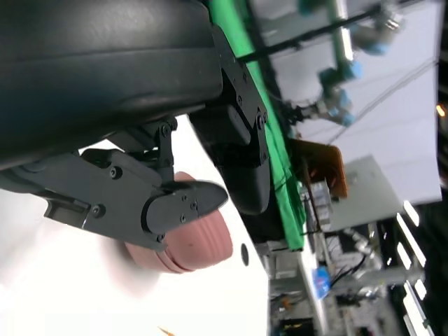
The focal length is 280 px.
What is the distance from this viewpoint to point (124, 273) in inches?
12.48

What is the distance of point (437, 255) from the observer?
382.0 centimetres

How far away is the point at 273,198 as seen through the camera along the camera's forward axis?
1.068 meters

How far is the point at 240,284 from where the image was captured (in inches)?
25.60

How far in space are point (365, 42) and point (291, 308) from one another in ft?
7.811

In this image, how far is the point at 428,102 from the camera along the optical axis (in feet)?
6.520

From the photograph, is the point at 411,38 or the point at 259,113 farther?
the point at 411,38

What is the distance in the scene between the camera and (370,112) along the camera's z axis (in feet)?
6.839

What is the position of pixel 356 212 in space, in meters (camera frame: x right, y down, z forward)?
(0.686, 0.239, 1.480)

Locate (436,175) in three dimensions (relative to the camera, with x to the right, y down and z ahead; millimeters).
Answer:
(1677, 60, 2216)

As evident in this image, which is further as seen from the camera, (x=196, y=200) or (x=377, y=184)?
(x=377, y=184)

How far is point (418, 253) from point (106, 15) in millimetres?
4914

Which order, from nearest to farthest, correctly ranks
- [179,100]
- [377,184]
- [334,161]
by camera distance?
[179,100] → [334,161] → [377,184]

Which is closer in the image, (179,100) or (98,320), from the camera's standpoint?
(179,100)

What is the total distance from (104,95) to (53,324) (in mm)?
250

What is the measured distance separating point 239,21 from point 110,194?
923mm

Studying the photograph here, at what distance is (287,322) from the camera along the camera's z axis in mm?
2421

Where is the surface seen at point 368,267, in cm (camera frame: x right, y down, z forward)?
(130.7, 92.8, 255.8)

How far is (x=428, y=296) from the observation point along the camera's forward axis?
3.722 m

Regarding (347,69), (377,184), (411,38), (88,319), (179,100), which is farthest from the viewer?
(411,38)

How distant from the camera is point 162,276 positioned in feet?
1.249

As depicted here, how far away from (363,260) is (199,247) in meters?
2.761

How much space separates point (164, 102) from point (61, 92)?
2.6 cm
